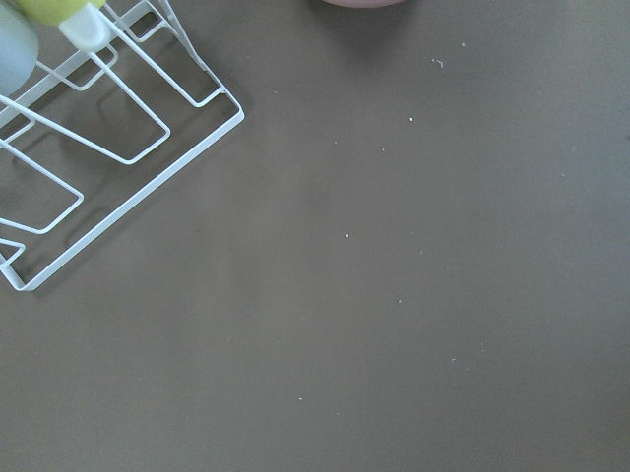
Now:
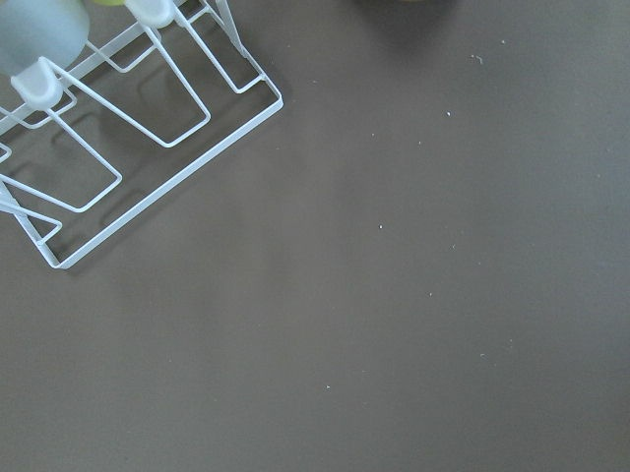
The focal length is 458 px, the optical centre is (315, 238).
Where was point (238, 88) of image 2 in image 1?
[197, 102]
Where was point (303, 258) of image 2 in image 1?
[270, 270]
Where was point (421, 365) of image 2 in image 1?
[392, 373]
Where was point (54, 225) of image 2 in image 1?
[17, 248]
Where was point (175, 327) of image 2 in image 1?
[144, 346]
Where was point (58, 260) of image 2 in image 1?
[23, 281]
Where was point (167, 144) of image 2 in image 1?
[128, 161]
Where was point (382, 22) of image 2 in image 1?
[341, 29]
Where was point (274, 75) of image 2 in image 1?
[234, 87]
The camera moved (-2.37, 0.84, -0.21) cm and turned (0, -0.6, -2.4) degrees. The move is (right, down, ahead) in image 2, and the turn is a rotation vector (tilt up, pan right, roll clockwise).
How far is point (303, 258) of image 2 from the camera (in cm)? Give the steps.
Match in image 1: (270, 270)
Lens distortion: small
Without the rotation = (270, 270) rotated by (0, 0.6, 2.4) degrees = (274, 268)
Parallax in x = 274 − 303 = -29 px
Pixels from centre = 274 − 315 = -41 px
Depth = (focal length × move right − pixels from centre × move ahead) / parallax = (458 × (-2.37) − (-41) × (-0.21)) / (-29) = (-1085.46 − 8.61) / (-29) = -1094.07 / (-29) = 37.7 cm
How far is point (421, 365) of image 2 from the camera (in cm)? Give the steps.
Match in image 1: (392, 373)
Lens distortion: small
Without the rotation = (392, 373) rotated by (0, 0.6, 2.4) degrees = (391, 376)
Parallax in x = 391 − 421 = -30 px
Pixels from centre = 391 − 315 = 76 px
Depth = (focal length × move right − pixels from centre × move ahead) / parallax = (458 × (-2.37) − 76 × (-0.21)) / (-30) = (-1085.46 − (-15.96)) / (-30) = -1069.5 / (-30) = 35.6 cm
